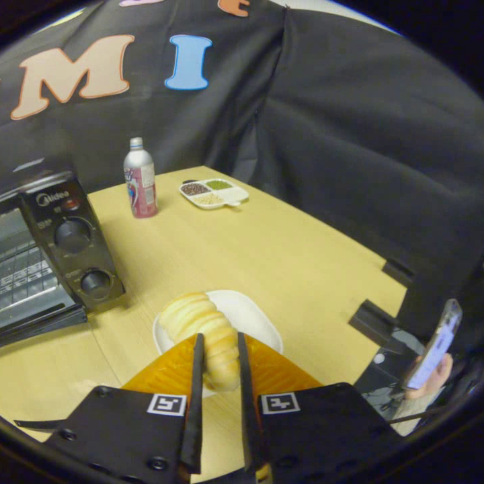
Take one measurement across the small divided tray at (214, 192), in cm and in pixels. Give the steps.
Real size: about 16.2 cm
Endpoints: (183, 196), (245, 190)
Size in the image = sqrt((245 - 183)^2 + (196 - 190)^2) = 62 px
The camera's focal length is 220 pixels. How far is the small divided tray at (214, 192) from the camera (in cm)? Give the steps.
Depth = focal length * real size / size in the image = 220 * 16.2 / 62 = 57.5 cm
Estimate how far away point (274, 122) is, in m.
0.70
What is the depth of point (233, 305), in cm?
28.6
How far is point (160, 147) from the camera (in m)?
0.64
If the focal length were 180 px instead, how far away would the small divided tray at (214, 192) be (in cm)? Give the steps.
Depth = focal length * real size / size in the image = 180 * 16.2 / 62 = 47.0 cm
